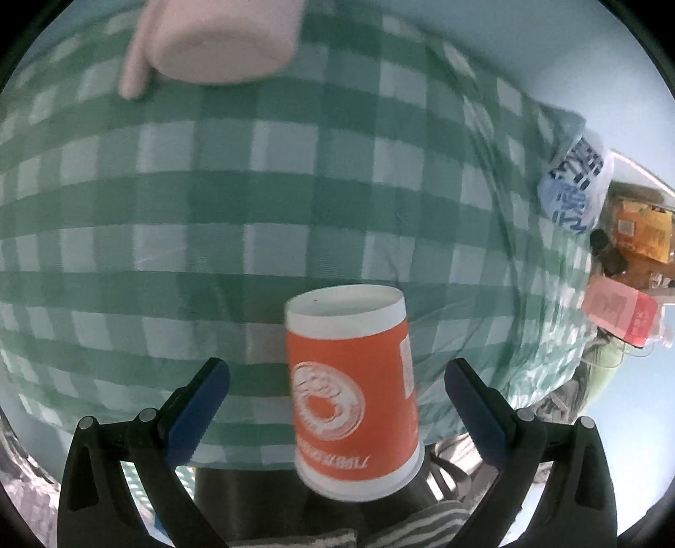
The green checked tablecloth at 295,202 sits 13.7cm from the camera.
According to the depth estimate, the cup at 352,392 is 10.6cm from the camera.
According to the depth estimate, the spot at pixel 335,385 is 10.6cm from the camera.
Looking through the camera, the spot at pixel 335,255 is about 15.2cm away.
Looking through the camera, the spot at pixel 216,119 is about 11.0cm away.
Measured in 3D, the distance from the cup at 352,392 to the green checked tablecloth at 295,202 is 10.1cm.
